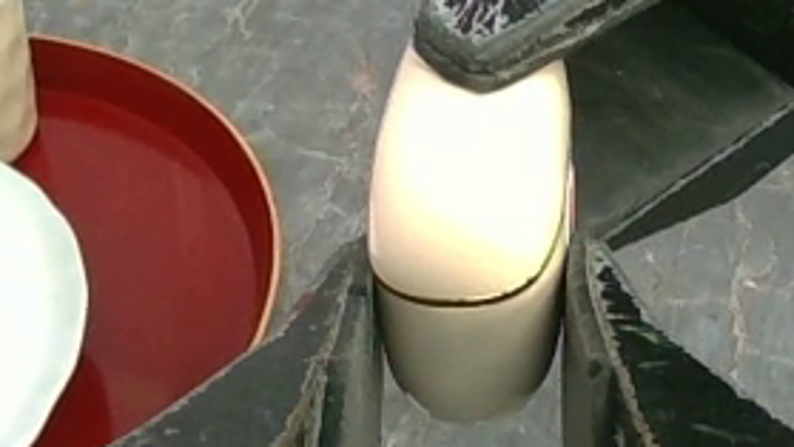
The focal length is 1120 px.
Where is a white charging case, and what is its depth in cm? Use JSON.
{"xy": [470, 195], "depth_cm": 12.1}
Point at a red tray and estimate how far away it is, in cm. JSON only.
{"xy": [163, 195], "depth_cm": 49.2}
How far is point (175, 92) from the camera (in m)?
0.514
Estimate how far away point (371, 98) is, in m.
0.566
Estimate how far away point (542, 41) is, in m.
0.132
